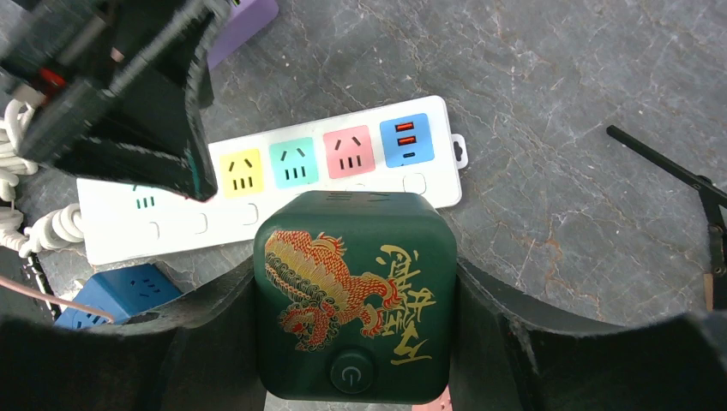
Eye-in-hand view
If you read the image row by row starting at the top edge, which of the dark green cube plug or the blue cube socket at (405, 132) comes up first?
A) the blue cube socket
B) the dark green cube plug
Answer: A
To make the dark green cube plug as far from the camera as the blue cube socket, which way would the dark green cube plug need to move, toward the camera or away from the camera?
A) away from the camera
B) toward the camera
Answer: A
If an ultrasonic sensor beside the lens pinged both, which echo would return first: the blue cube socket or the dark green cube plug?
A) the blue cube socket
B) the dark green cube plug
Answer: B
